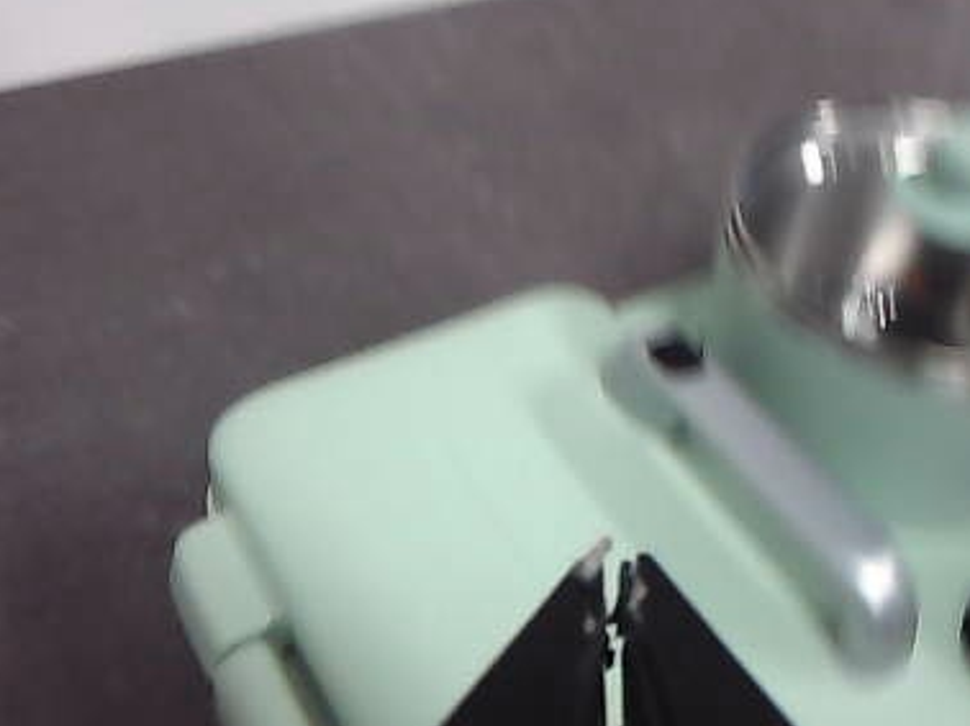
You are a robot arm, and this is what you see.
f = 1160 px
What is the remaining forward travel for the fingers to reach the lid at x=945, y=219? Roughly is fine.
Approx. 30 centimetres
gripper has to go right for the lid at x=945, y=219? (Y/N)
Y
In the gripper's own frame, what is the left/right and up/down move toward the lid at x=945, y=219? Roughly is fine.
12 centimetres to the right, then 4 centimetres down
